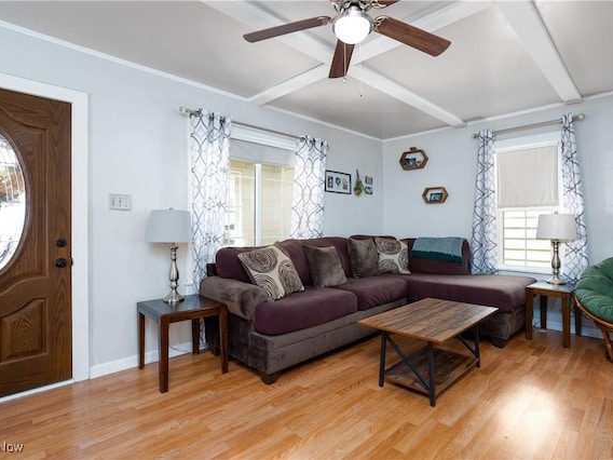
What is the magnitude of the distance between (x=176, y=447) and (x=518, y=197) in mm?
4073

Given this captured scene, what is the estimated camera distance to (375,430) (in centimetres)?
190

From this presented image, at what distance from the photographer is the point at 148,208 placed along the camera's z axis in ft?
9.38

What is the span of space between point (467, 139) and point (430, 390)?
3342 millimetres

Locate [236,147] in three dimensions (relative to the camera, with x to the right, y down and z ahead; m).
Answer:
(-0.69, -0.82, 3.46)

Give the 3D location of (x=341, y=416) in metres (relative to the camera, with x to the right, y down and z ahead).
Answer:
(0.21, 1.09, 2.04)

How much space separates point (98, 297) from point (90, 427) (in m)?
0.95

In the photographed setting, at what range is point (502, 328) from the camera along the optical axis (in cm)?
310

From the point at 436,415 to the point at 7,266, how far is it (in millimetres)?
2832

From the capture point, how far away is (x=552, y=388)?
234 centimetres

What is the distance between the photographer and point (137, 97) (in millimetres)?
2796

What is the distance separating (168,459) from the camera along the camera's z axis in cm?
168

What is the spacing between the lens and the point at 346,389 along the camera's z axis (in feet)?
7.77

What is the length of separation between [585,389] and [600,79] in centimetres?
263

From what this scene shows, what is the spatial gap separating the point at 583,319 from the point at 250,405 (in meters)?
3.41

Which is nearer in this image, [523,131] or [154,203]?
[154,203]

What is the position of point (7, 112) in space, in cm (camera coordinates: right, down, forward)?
(-192, -75, 225)

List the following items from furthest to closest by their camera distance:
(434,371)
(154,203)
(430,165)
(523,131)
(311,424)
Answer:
(430,165) → (523,131) → (154,203) → (434,371) → (311,424)

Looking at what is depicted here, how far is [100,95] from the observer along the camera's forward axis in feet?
8.58

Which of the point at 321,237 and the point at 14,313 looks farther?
the point at 321,237

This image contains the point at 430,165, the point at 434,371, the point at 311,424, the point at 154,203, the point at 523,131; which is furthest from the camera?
the point at 430,165

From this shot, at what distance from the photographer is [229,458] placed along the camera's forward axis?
1684mm

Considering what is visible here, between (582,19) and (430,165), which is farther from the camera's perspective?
(430,165)
